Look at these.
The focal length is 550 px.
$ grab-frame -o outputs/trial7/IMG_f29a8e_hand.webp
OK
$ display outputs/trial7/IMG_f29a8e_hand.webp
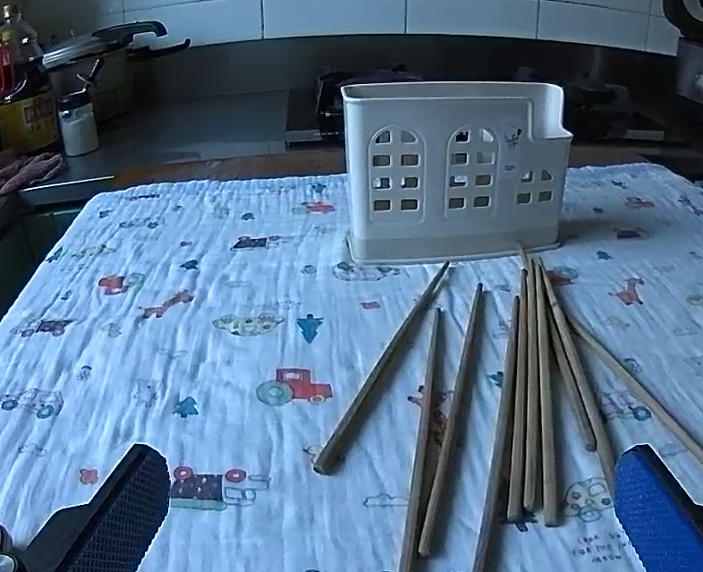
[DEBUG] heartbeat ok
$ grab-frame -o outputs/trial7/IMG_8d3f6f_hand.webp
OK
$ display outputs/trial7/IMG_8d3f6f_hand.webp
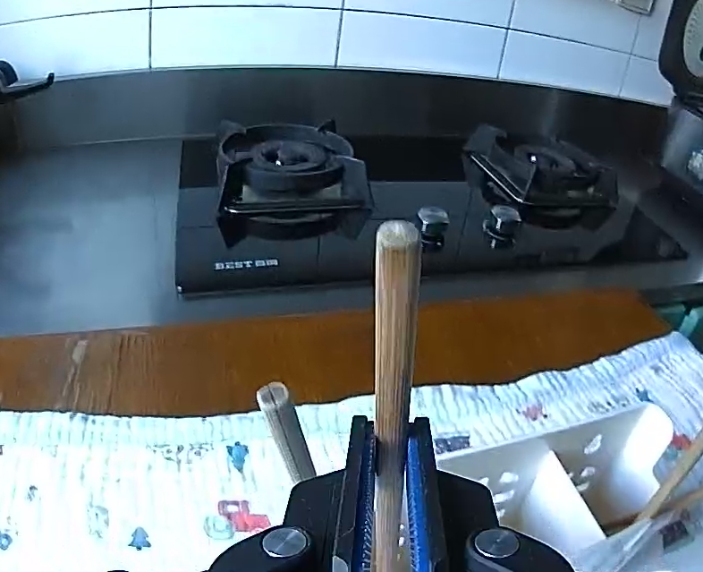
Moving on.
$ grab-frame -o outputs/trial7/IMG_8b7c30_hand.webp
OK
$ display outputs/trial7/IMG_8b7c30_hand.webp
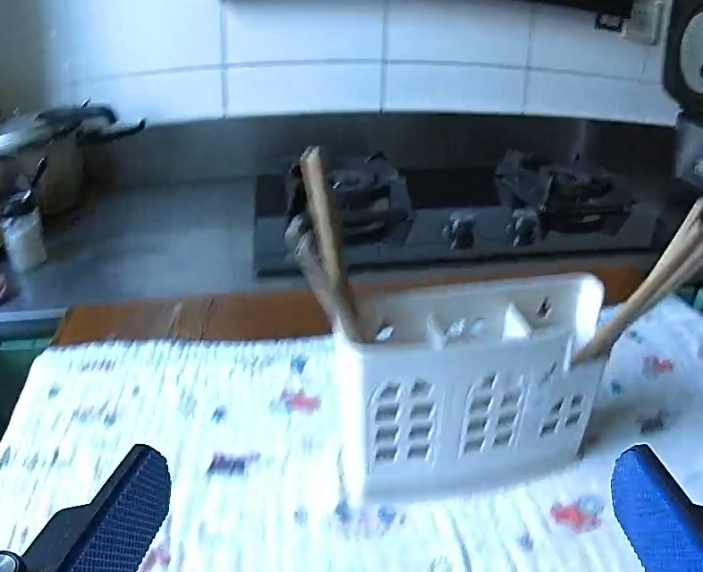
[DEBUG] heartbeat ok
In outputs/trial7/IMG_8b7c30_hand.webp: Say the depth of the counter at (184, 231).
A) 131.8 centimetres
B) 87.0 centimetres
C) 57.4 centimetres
B
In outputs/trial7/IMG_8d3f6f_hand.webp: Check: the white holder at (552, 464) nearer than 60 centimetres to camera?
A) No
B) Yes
B
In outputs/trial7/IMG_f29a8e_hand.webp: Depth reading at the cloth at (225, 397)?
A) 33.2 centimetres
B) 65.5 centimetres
A
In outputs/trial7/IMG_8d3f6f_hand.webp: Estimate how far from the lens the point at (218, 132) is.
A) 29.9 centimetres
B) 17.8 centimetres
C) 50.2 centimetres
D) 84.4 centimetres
D
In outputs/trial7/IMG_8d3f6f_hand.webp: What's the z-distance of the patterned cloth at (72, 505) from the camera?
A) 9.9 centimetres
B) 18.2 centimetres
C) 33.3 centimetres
C
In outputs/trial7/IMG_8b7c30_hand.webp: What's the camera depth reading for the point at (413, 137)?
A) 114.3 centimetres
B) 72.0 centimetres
A
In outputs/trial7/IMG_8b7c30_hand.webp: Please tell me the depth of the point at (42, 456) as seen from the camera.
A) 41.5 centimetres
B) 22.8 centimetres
A
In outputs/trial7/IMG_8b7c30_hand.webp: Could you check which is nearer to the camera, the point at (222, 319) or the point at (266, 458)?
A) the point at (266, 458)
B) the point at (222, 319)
A
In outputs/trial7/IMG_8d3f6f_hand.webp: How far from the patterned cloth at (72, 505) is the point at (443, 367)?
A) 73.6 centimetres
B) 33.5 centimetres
B
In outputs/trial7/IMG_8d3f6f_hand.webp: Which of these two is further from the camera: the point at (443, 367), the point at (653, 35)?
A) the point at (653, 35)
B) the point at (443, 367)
A
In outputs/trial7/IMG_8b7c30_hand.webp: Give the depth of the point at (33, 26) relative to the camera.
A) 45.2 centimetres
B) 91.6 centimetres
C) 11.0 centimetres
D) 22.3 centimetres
B
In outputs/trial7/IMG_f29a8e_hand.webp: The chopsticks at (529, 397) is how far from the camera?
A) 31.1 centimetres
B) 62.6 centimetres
A
